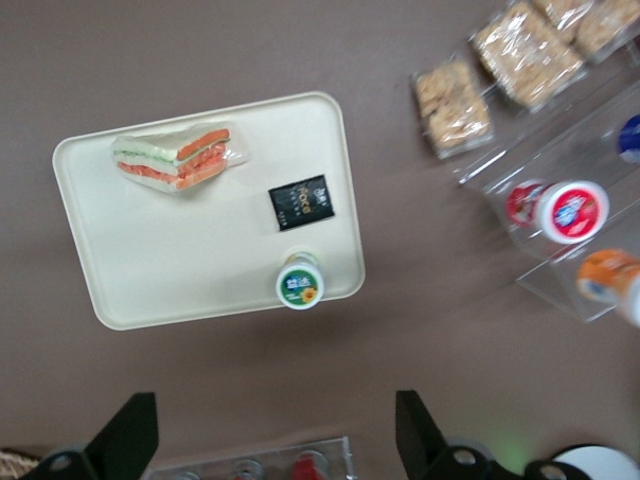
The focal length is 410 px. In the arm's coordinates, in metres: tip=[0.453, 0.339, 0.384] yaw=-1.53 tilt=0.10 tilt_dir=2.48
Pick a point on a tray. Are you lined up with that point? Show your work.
Tray: pixel (173, 265)
Where the gripper would land: (318, 234)
Offset right in the picture ≈ -0.200 m
Offset up in the picture ≈ -0.040 m
Picture right, in the arm's axes = (cos(yaw), sin(yaw)) = (cos(-1.53), sin(-1.53)) = (0.041, -0.999)
Picture up, in the arm's axes = (-sin(yaw), cos(yaw)) = (0.999, 0.041)
Move = offset right × picture right + offset up × picture up = -0.200 × (0.041, -0.999) + (-0.040) × (0.999, 0.041) = (-0.048, 0.198) m
Goal = tip + move = (0.453, 0.339) + (-0.048, 0.198) = (0.405, 0.537) m
Distance to move = √((-0.048)² + 0.198²) = 0.204 m
Lined up (within 0.02 m)? 0.204 ≥ 0.02, so no
